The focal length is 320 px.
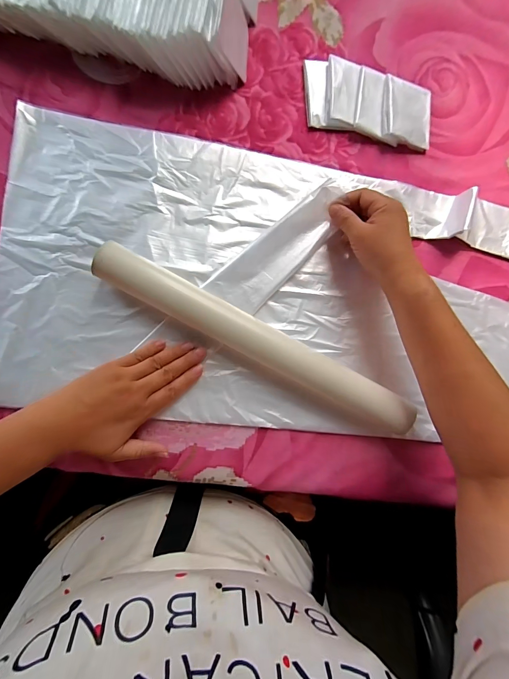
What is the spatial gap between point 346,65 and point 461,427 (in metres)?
0.419

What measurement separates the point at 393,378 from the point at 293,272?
0.549 ft

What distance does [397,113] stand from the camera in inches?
14.94

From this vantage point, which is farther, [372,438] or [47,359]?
[372,438]

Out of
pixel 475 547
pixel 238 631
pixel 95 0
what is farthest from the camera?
pixel 95 0

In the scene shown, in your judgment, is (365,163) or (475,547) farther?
(365,163)

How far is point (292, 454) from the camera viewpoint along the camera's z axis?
1.164 ft

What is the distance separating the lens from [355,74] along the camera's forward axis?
0.380m

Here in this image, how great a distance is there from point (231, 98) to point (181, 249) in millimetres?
189

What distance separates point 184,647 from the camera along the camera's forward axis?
0.632 feet

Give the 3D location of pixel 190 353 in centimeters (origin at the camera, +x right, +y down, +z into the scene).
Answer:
(-6.7, 1.4, 33.4)

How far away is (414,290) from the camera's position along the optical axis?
0.303 m

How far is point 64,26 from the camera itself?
1.036 ft

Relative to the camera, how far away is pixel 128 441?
0.311m

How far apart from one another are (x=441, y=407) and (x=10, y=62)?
1.818ft

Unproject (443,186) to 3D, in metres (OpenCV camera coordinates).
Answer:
(0.236, -0.191, 0.397)

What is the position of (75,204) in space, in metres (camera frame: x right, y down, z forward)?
(-0.188, -0.142, 0.333)

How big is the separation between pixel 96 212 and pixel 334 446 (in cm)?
36.2

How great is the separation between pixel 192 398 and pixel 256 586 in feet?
0.567

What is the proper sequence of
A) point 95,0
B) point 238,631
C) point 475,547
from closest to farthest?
point 238,631
point 475,547
point 95,0

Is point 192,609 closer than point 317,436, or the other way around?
point 192,609

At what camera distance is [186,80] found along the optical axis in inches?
13.83

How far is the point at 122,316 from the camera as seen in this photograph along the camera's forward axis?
0.337 metres
